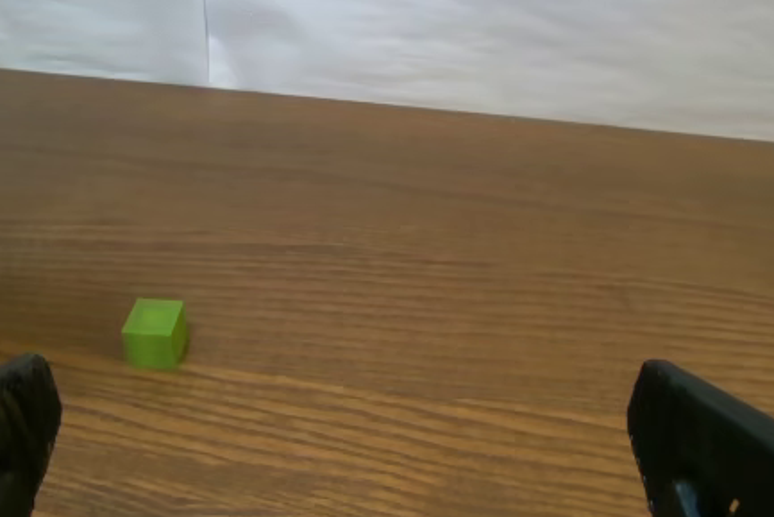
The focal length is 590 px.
> Quick check: width of the small green plastic cube? Measure in m.
0.032
